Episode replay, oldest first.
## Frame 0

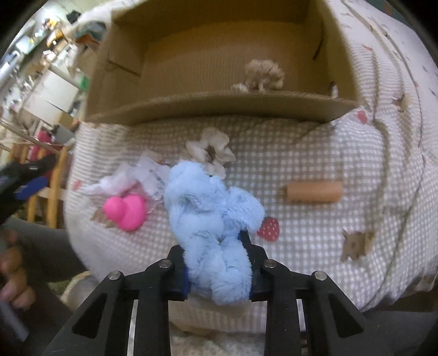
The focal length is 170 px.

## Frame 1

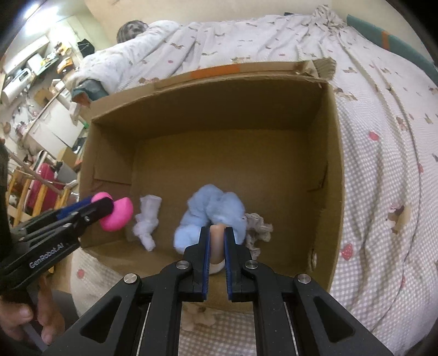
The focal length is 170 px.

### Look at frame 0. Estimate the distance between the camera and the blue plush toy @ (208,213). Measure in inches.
3.8 inches

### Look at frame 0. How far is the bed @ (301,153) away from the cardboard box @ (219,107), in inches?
3.4 inches

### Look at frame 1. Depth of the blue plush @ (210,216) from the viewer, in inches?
7.1 inches

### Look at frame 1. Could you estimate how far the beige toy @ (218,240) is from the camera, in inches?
4.6 inches

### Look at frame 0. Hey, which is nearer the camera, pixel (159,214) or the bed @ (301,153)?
the bed @ (301,153)

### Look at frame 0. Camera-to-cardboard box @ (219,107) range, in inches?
5.5 inches

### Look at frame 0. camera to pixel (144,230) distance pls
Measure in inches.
6.9 inches

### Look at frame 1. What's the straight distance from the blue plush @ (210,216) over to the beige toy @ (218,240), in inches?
2.5 inches

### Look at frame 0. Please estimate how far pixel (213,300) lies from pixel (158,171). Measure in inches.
5.8 inches

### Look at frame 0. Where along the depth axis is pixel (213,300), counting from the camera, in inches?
2.7 inches

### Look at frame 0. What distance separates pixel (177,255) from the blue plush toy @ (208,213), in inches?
1.2 inches

